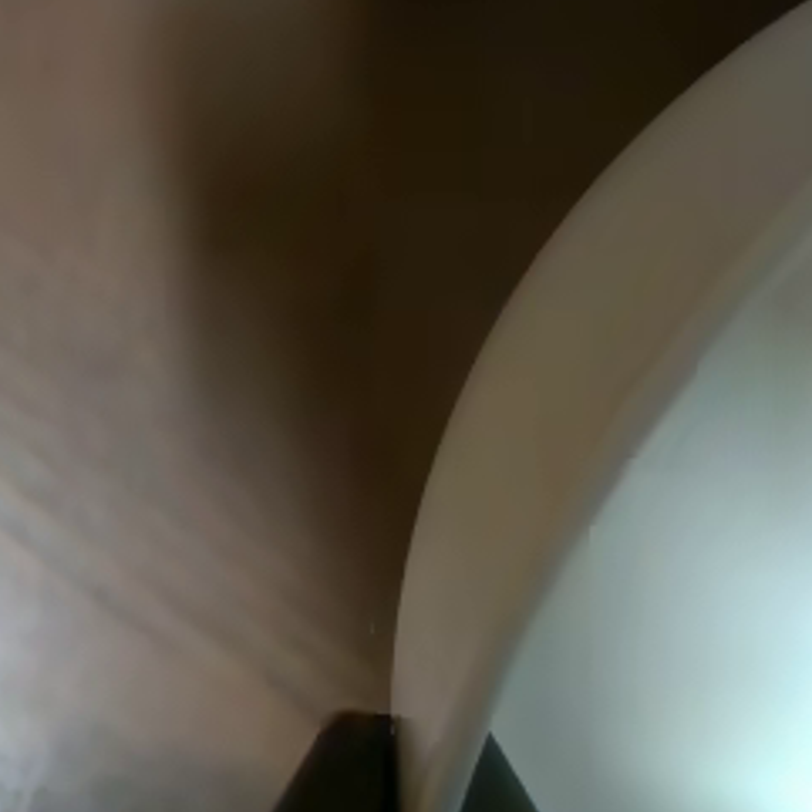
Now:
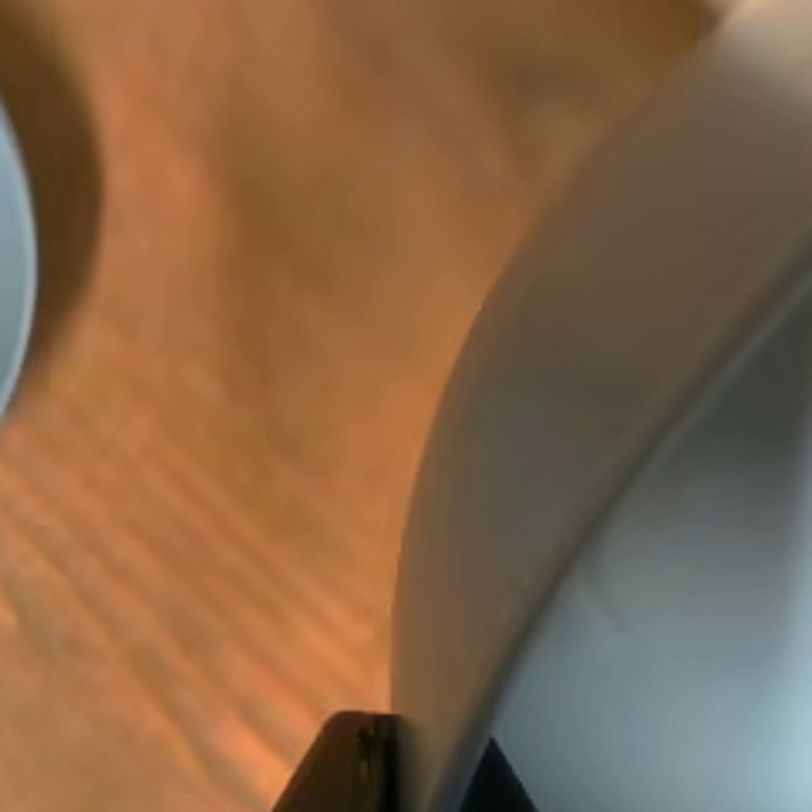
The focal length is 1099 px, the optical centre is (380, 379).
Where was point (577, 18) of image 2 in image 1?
out of view
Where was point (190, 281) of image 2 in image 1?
out of view
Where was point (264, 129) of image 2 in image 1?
out of view
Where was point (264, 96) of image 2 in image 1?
out of view
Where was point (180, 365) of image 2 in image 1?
out of view
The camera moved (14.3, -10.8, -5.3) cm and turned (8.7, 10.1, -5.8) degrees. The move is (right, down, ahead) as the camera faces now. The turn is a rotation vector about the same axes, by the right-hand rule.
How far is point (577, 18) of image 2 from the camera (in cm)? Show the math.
Match in image 1: out of view, so can't triangulate
Estimated depth ≈ 41.3 cm
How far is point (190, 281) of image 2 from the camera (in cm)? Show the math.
Match in image 1: out of view, so can't triangulate
Estimated depth ≈ 34.6 cm
